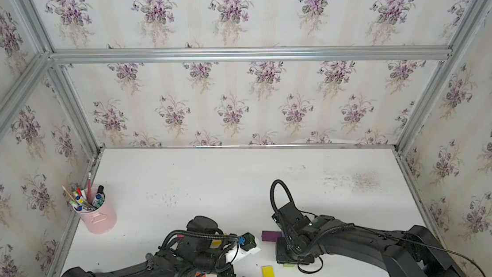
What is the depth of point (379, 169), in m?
1.18
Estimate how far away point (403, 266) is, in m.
0.48
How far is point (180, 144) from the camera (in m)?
1.27
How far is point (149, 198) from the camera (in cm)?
109.3
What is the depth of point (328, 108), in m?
1.17
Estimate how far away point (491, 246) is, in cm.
86.5
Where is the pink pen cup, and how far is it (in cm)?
(101, 220), 94.8 cm
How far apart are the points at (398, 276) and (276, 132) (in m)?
0.83
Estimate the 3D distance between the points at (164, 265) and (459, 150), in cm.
93.7
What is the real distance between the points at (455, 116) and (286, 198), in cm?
61.7
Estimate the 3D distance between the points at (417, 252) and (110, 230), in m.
0.85
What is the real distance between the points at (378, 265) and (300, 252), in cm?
24.7
